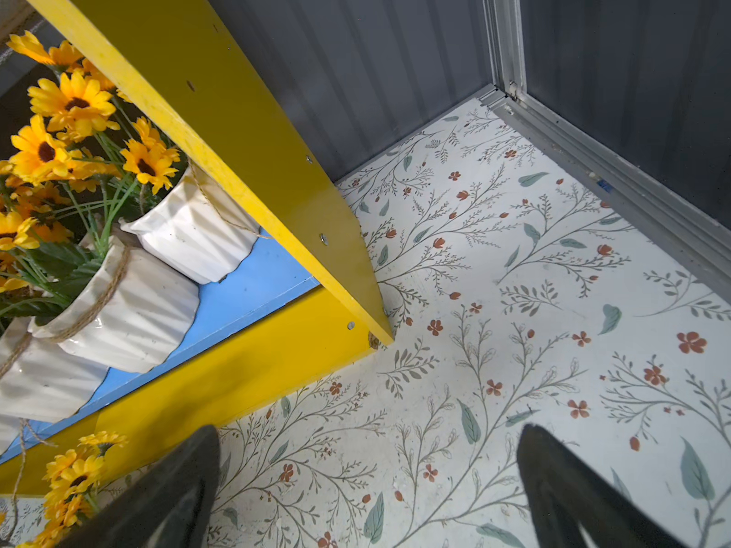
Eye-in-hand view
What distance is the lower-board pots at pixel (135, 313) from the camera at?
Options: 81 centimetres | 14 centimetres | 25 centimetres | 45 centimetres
25 centimetres
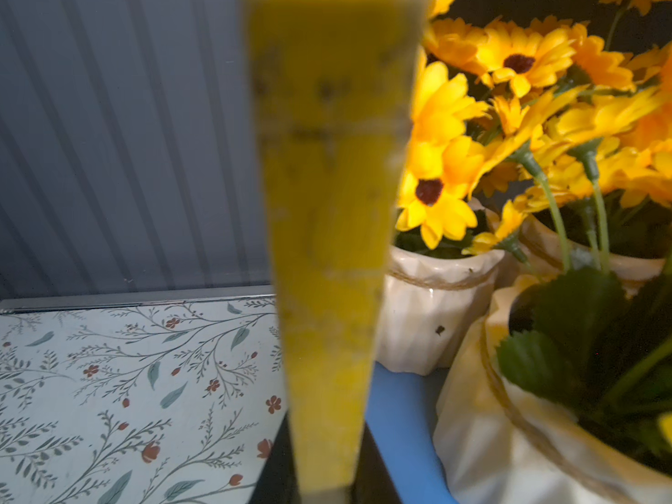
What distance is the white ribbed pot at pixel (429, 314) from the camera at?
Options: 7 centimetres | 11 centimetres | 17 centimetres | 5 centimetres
17 centimetres
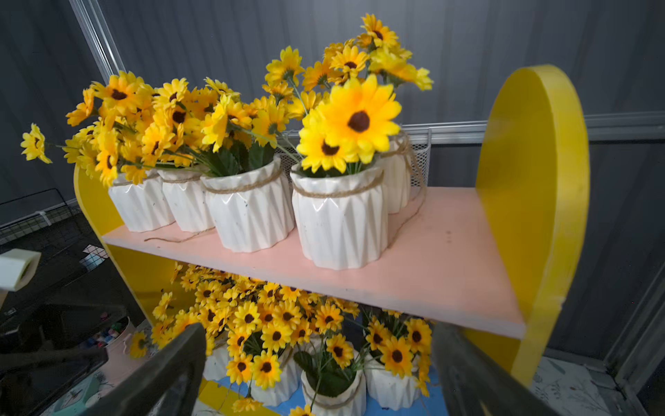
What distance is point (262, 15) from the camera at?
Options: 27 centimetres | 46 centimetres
46 centimetres
